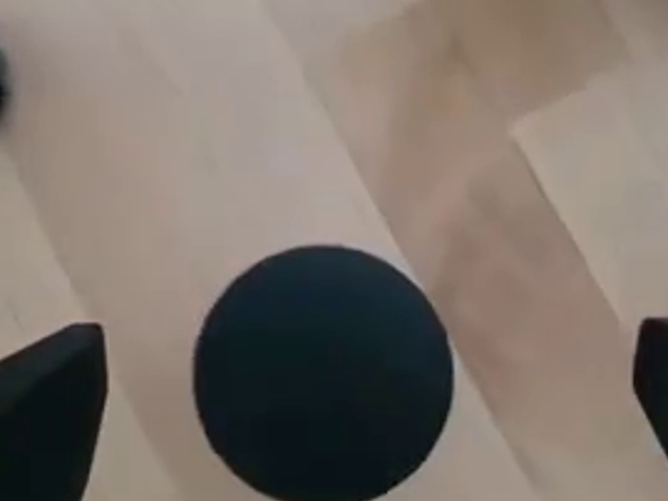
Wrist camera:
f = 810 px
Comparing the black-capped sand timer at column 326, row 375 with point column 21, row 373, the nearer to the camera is point column 21, row 373.
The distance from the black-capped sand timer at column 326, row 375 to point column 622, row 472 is 138 mm.
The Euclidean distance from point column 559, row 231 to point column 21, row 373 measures 193 mm.
